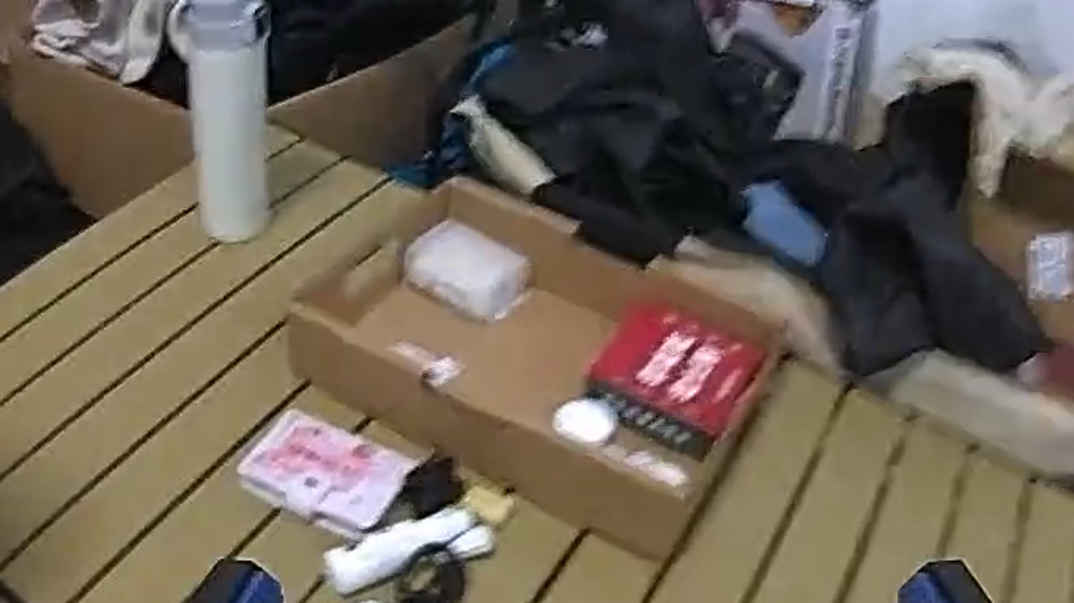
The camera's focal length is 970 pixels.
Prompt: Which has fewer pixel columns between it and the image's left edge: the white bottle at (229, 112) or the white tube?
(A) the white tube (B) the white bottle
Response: B

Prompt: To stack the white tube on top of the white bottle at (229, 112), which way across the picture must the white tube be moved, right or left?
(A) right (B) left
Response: B

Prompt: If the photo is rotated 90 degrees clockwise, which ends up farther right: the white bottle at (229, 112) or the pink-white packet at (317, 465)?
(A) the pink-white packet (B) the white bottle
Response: B

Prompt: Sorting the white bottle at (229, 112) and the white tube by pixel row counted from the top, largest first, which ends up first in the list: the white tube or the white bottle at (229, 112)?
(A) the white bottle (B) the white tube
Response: B

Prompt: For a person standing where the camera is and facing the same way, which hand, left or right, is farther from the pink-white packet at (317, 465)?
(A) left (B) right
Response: B

